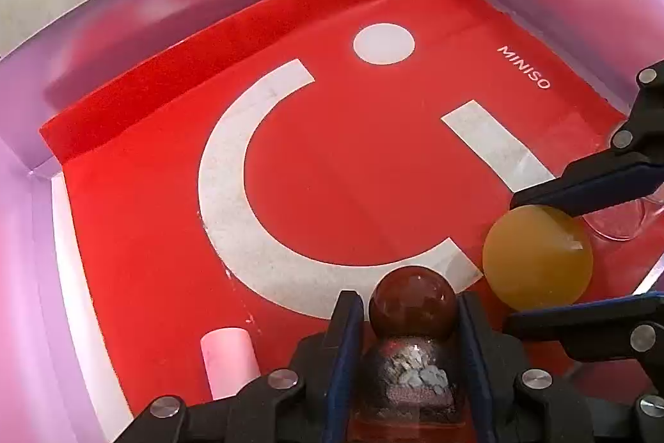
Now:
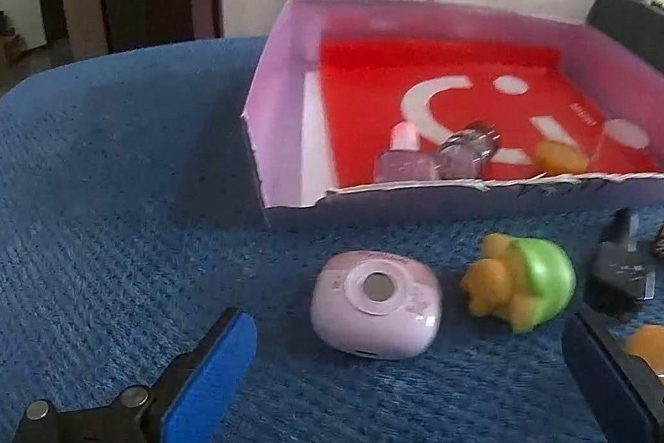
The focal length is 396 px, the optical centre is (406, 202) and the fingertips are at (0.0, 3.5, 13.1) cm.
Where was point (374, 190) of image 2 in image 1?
out of view
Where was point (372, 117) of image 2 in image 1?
[160, 258]
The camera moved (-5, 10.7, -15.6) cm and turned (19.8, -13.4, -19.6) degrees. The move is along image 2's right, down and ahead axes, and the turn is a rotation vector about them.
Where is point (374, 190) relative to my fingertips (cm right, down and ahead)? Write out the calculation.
In image 1: out of view, so can't triangulate
Depth ≈ 17.0 cm
Right of the camera = (x - centre x) · depth / focal length = (374 - 406) · 17.0 / 396 = -1.4 cm
Down from the camera = (y - centre y) · depth / focal length = (190 - 202) · 17.0 / 396 = -0.5 cm
Offset = (right, down, depth) - fingertips = (-1.4, -0.5, 17.0) - (0.0, 3.5, 13.1) = (-1.4, -4.0, 3.9) cm
Is that point where the fingertips would close? no
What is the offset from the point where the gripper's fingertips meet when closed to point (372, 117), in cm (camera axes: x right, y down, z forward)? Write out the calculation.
In image 1: (160, 258)
Lens distortion: large, but it has little effect on this depth
With the camera's turn undone = (160, 258) rotated by (-19.8, 13.4, 19.6) degrees = (234, 321)
Disparity in y = 321 - 117 = 204 px
Pixels from centre = 321 - 202 = 119 px
Depth = (focal length · move down - pixels from centre · move ahead) / disparity = (396 · 10.7 - 119 · (-15.6)) / 204 = (4237.2 - (-1856.4)) / 204 = 6093.6 / 204 = 29.9 cm
Right of the camera = (x - centre x) · depth / focal length = (372 - 406) · 29.9 / 396 = -2.6 cm
Down from the camera = (y - centre y) · depth / focal length = (117 - 202) · 29.9 / 396 = -6.4 cm
Offset = (right, down, depth) - fingertips = (-2.6, -6.4, 29.9) - (0.0, 3.5, 13.1) = (-2.6, -9.9, 16.8) cm
Is that point where the fingertips would close? no
